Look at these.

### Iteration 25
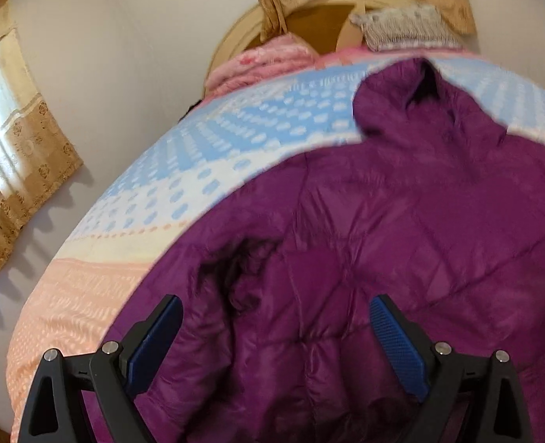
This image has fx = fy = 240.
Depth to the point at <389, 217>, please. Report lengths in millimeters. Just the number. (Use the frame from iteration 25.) 167
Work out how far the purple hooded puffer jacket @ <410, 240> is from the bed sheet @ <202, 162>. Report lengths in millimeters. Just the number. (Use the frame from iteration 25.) 400

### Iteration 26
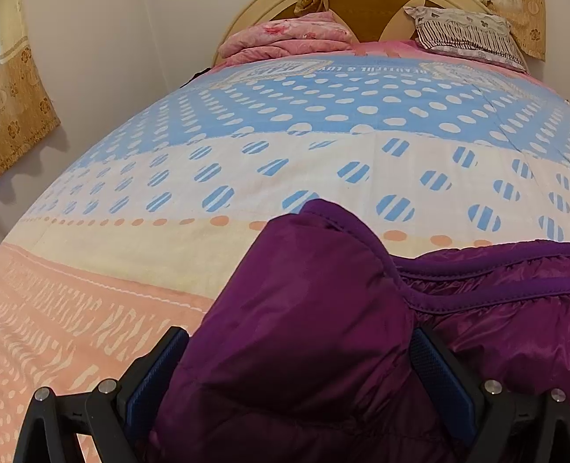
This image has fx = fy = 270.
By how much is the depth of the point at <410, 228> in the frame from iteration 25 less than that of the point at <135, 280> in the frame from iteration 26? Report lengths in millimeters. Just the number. 25

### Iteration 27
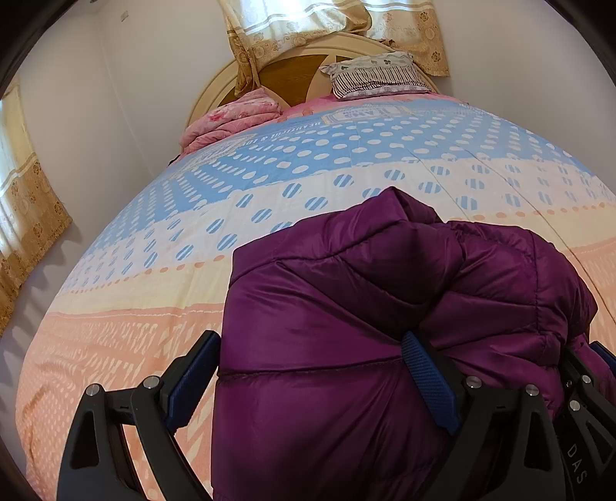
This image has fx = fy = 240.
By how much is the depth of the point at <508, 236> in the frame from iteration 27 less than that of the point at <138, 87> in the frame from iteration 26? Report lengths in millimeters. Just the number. 1402
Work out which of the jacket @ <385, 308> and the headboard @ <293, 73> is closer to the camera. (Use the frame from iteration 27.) jacket
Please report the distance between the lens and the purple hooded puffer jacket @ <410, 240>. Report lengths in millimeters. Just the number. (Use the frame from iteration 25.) 149
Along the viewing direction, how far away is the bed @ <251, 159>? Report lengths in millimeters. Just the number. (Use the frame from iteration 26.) 270
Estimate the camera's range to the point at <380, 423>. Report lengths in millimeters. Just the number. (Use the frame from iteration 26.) 75
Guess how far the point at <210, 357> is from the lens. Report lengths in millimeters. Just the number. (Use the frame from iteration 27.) 93
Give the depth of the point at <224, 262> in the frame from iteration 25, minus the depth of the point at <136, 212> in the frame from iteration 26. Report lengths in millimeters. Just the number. -87
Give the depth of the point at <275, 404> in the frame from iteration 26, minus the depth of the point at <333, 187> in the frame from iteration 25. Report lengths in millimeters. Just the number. -128
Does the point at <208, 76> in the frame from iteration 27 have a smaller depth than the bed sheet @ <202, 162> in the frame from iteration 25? No.
